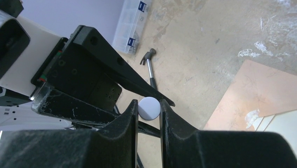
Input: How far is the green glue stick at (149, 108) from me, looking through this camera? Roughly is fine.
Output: Roughly 128 mm.
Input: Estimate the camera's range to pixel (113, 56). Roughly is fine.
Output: Roughly 149 mm.
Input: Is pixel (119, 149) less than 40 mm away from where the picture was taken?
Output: No.
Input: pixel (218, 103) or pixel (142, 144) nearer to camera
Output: Pixel (218, 103).
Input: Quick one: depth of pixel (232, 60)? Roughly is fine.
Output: Roughly 272 mm.
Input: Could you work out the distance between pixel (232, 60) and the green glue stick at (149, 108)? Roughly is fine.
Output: Roughly 217 mm.
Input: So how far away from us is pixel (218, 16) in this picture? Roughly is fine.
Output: Roughly 307 mm.
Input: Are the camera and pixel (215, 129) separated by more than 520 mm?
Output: No.
